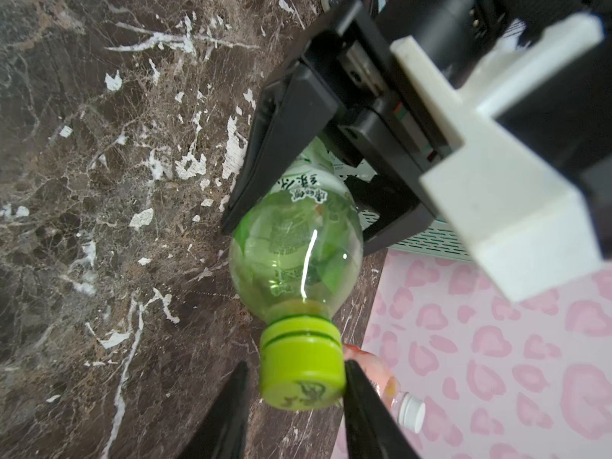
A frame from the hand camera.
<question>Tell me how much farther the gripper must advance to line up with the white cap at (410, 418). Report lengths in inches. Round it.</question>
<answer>4 in</answer>
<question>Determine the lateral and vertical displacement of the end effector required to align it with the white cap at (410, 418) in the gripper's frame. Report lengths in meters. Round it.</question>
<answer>right: 0.12 m; down: 0.19 m</answer>
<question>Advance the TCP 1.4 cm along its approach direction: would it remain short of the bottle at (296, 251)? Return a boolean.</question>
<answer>true</answer>
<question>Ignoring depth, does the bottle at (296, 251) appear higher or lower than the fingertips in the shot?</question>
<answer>higher</answer>
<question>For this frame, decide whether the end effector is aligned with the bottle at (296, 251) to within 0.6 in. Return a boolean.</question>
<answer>false</answer>
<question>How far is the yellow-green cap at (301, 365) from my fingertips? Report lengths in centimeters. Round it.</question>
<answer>2 cm</answer>
